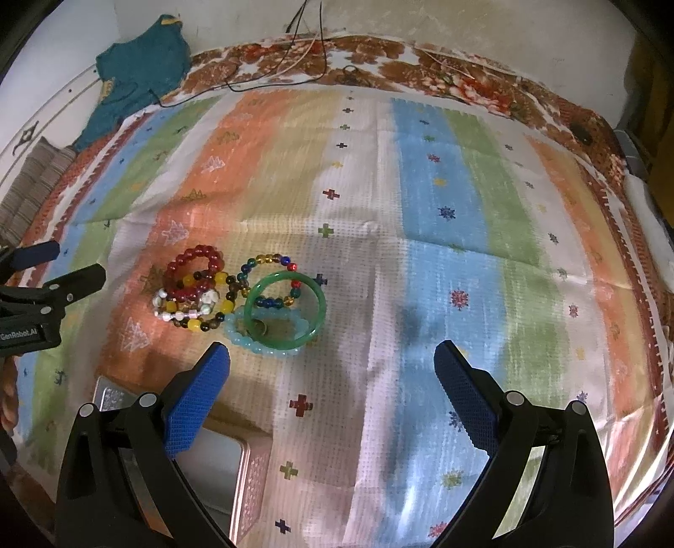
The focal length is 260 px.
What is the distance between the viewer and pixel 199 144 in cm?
36.0

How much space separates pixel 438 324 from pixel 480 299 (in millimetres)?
58

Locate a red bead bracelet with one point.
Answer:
(194, 268)

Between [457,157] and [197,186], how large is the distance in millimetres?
398

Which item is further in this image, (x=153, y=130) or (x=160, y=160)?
(x=153, y=130)

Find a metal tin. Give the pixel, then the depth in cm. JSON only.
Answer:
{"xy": [227, 468], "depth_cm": 11.2}

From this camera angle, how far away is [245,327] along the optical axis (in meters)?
0.223

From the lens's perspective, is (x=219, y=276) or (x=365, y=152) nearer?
(x=219, y=276)

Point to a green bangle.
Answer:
(286, 311)

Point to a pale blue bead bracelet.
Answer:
[247, 342]

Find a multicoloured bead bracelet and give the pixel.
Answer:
[269, 269]

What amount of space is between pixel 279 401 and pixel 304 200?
0.215 m

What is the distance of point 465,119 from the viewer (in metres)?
0.427

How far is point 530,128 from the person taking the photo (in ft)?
1.488

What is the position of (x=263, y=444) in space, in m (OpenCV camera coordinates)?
(-0.054, 0.124, 0.157)

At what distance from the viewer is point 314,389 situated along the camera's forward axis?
0.655ft

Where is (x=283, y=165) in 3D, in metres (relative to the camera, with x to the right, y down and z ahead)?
(-0.072, -0.149, 0.327)

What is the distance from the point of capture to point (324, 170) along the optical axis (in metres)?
0.319

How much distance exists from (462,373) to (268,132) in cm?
42.4

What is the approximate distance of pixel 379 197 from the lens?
0.298 m

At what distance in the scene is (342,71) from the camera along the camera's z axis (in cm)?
50.6

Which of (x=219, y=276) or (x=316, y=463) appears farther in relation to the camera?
(x=219, y=276)
